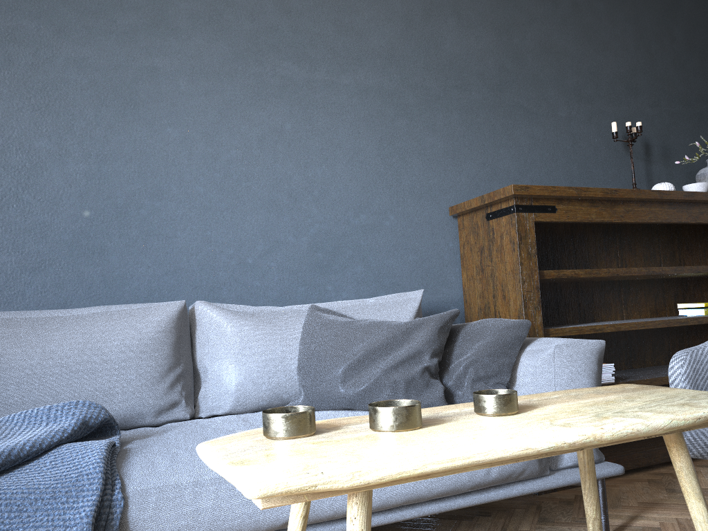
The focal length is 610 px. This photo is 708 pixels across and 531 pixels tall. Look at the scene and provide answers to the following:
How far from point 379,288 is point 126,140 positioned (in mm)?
1139

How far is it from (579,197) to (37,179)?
6.64 ft

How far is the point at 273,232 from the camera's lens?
2420 millimetres

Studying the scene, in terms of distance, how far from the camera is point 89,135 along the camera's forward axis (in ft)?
7.17

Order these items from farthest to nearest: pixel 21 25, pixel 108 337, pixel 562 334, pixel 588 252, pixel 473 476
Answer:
pixel 588 252 > pixel 562 334 > pixel 21 25 > pixel 108 337 > pixel 473 476

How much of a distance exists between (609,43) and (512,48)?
648mm

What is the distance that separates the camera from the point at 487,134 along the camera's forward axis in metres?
2.88

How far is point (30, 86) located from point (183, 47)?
565 millimetres

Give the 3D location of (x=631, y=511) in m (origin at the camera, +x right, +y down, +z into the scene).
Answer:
(0.93, 0.79, 2.05)

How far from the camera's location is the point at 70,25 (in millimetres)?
2193

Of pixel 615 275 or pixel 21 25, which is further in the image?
pixel 615 275

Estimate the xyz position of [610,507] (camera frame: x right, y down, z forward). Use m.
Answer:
(0.88, 0.80, 2.11)

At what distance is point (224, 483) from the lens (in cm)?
136

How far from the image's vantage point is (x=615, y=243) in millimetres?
3069

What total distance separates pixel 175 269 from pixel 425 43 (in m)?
1.52

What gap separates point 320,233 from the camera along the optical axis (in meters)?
2.50

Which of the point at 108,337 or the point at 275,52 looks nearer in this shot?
the point at 108,337

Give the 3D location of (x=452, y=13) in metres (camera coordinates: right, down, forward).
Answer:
(0.46, -1.22, 2.86)

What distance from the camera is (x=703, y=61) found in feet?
11.6

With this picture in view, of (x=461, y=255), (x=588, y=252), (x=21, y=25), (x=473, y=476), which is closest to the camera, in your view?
(x=473, y=476)

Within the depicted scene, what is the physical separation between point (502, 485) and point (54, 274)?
1600mm

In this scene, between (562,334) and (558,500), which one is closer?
(558,500)

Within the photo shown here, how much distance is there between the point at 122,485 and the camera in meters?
1.31
